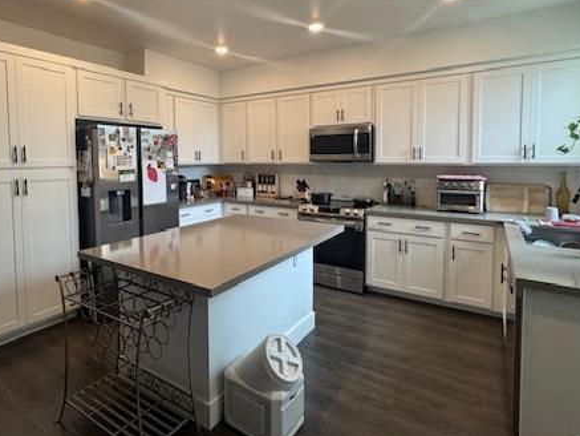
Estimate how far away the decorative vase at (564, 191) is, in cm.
303.7
